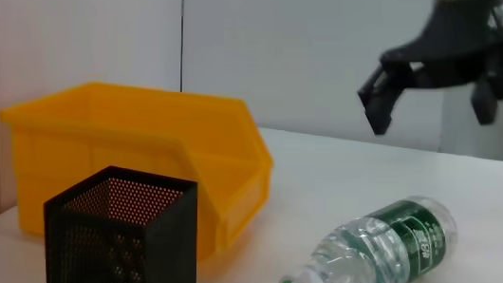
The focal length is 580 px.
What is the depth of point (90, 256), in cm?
34.2
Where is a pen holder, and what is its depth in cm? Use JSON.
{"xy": [121, 228], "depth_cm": 33.0}
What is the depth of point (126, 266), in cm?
33.3
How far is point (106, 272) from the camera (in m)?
0.340
